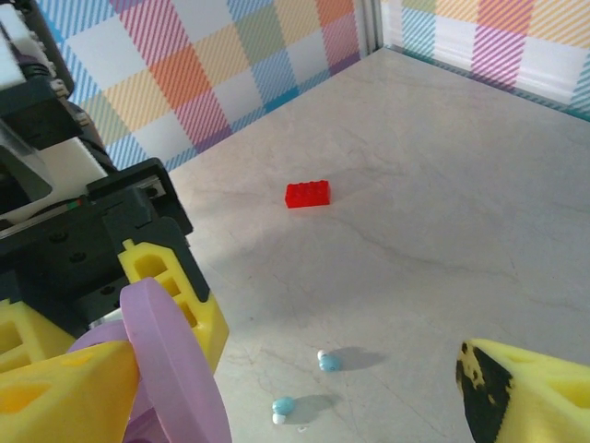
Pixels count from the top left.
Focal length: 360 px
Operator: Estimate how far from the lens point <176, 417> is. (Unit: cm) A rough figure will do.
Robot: 9 cm
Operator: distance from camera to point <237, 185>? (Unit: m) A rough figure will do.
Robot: 0.61 m
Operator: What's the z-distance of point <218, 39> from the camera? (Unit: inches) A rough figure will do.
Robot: 26 in
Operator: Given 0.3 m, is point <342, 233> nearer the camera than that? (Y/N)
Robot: N
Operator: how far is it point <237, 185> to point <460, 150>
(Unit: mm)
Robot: 351 mm
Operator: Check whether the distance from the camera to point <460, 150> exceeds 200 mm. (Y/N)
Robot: Y
